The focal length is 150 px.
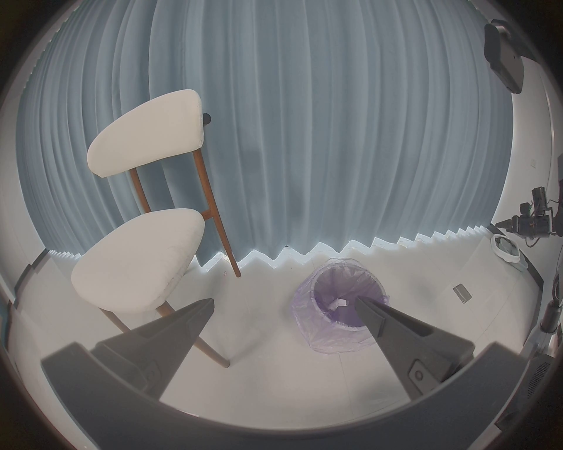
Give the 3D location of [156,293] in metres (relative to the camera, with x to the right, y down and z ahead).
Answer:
(-0.197, 0.109, 0.188)

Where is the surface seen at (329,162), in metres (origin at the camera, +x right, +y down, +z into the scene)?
(0.225, -0.292, 0.655)

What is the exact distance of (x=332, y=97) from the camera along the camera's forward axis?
483 millimetres

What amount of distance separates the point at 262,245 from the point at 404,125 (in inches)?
35.49

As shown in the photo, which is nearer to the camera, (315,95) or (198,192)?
(315,95)

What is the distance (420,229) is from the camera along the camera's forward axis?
875mm

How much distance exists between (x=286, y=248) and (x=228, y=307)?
0.47 metres

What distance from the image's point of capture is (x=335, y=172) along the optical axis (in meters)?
0.67

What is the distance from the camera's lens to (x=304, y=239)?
2.493 feet

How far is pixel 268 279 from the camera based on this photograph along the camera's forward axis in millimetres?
735

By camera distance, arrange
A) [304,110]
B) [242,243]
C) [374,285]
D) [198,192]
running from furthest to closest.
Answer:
[242,243] → [198,192] → [304,110] → [374,285]

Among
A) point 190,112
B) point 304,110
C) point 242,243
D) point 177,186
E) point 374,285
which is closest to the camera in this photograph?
point 190,112

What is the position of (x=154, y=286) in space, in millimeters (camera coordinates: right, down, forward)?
(-205, 100, 193)

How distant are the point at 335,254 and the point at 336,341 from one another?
602 mm

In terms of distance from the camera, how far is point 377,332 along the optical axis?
6.4cm

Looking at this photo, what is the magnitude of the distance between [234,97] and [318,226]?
0.72 m

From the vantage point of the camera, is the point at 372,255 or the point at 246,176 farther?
the point at 372,255

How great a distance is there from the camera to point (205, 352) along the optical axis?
0.30 metres

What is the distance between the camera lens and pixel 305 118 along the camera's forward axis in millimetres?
479

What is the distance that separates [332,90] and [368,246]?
84.2 centimetres

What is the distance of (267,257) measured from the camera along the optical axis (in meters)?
0.86

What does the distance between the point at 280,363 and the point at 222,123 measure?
89.7 cm

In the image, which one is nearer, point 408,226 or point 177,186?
point 177,186
